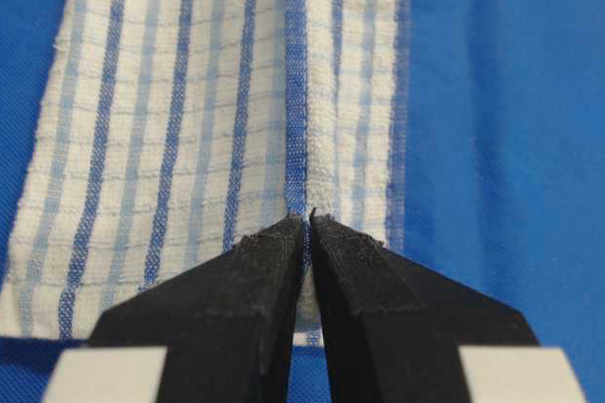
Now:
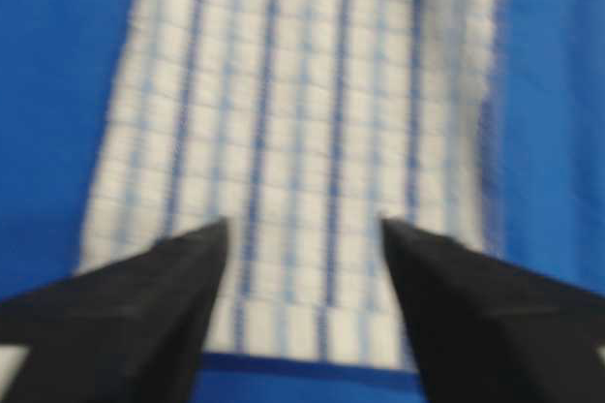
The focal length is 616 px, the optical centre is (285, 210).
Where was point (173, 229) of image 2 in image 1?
[93, 229]
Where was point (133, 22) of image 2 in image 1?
[57, 46]
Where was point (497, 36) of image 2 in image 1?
[398, 33]
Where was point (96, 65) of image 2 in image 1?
[19, 84]
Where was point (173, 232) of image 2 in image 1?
[93, 231]
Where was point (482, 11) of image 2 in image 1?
[388, 12]
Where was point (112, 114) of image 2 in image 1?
[39, 132]
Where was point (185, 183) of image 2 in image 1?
[104, 186]
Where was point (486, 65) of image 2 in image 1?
[393, 62]
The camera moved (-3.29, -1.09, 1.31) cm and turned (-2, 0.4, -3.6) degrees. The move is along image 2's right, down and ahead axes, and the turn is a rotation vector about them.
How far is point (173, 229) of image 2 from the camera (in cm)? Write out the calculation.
In image 1: (93, 229)
Lens distortion: small
Without the rotation = (93, 229) rotated by (2, -0.4, 3.6) degrees = (88, 195)
Disparity in x = 88 - 173 = -85 px
Pixels from centre = 88 - 285 = -197 px
Depth = (focal length × move right - pixels from centre × move ahead) / disparity = (616 × (-3.29) - (-197) × 1.31) / (-85) = (-2026.64 - (-258.07)) / (-85) = -1768.57 / (-85) = 20.8 cm
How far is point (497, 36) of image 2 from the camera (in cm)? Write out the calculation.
In image 1: (398, 33)
Lens distortion: small
Without the rotation = (398, 33) rotated by (2, -0.4, 3.6) degrees = (406, 17)
Disparity in x = 406 - 497 = -91 px
Pixels from centre = 406 - 285 = 121 px
Depth = (focal length × move right - pixels from centre × move ahead) / disparity = (616 × (-3.29) - 121 × 1.31) / (-91) = (-2026.64 - 158.51) / (-91) = -2185.15 / (-91) = 24.0 cm
